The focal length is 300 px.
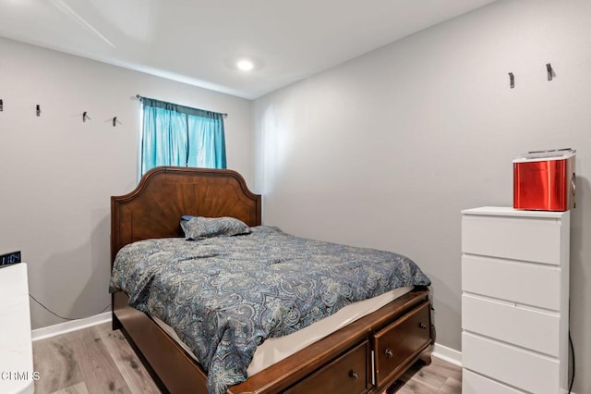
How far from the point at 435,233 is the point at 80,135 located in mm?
3238

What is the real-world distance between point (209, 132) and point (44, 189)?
1686 mm

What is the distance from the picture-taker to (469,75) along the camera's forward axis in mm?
2092

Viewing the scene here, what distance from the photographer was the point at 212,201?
11.3 feet

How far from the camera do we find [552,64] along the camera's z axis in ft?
5.83

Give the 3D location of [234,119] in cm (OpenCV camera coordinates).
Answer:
(-81, -102, 391)

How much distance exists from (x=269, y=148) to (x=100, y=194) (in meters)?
1.92

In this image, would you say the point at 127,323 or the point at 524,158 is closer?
the point at 524,158

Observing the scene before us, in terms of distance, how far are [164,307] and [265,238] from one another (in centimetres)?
140

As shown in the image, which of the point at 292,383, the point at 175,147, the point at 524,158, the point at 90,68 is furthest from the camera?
the point at 175,147

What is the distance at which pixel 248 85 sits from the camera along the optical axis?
3508mm

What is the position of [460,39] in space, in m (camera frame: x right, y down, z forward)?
(1.19, -1.13, 2.14)

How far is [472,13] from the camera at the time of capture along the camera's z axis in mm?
2078

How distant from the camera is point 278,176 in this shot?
12.1 ft

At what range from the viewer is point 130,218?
2.87 m

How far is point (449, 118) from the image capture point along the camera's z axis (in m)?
2.19

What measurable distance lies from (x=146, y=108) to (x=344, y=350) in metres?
2.99

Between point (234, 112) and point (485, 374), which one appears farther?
point (234, 112)

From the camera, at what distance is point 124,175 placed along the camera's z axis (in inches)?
120

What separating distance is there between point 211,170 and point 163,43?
4.48ft

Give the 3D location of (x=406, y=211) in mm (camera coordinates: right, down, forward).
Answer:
(910, 117, 2430)

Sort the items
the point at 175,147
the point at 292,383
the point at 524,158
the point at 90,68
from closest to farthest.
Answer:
the point at 292,383, the point at 524,158, the point at 90,68, the point at 175,147

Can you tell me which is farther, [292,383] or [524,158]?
[524,158]
